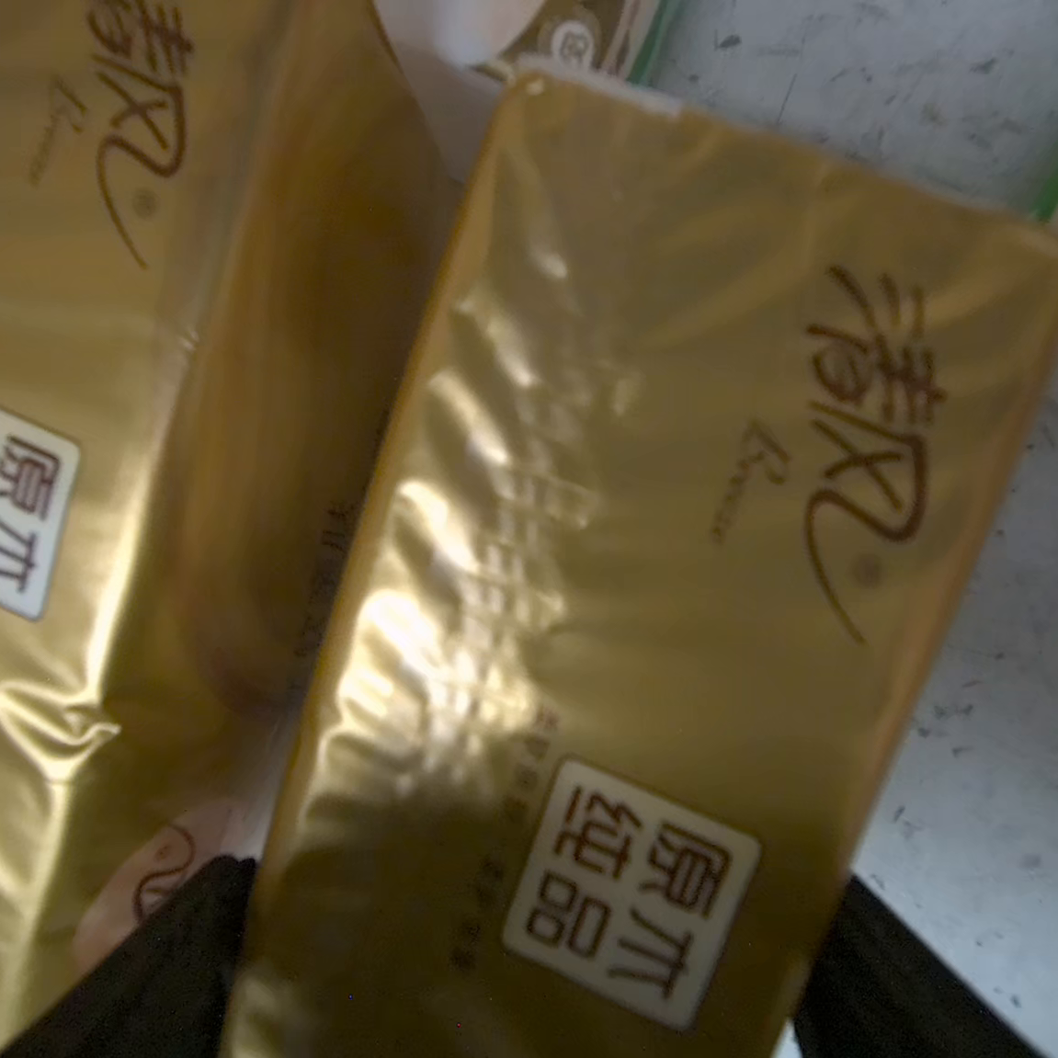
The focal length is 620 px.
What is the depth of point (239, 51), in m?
0.07
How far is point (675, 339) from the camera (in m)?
0.07
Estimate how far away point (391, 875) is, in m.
0.07
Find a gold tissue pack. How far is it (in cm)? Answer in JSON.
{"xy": [722, 392], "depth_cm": 6.7}
